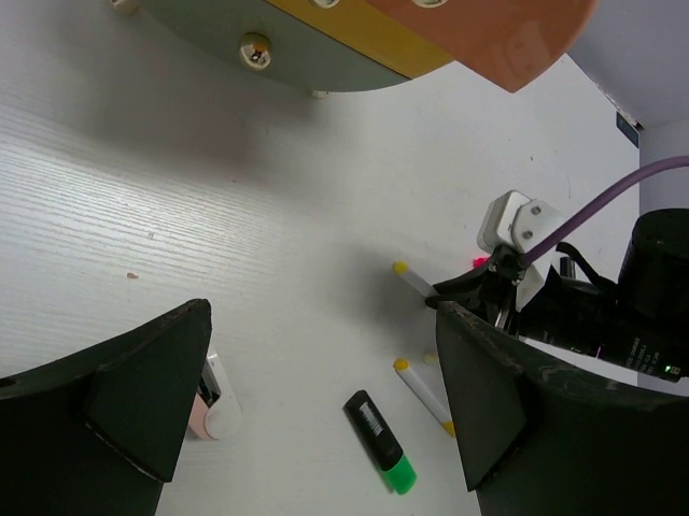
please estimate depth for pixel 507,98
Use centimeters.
about 55.7 cm
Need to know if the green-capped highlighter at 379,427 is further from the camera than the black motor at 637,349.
yes
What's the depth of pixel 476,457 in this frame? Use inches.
about 4.2 in
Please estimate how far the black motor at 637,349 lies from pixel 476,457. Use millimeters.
about 257 mm
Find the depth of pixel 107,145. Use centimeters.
about 27.3 cm
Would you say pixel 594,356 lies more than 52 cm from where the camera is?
no
